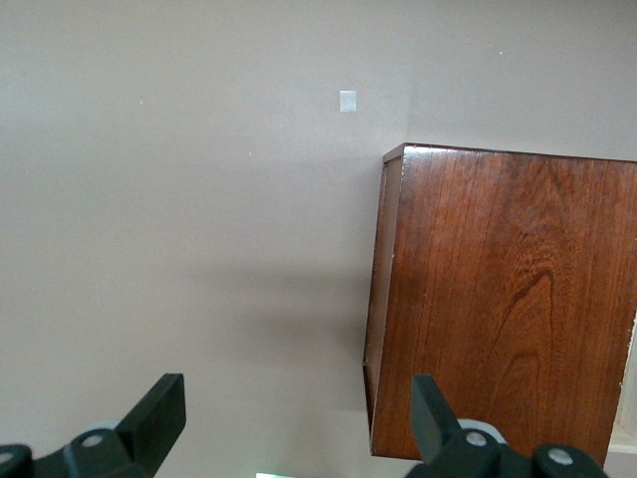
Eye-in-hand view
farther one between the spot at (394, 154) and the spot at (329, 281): the spot at (329, 281)
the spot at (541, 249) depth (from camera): 38.5 centimeters
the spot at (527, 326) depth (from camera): 39.8 centimeters
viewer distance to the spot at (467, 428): 12.5 centimeters
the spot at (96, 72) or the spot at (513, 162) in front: the spot at (513, 162)
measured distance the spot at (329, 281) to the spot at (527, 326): 29.5 centimeters
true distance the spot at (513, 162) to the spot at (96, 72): 59.3 centimeters
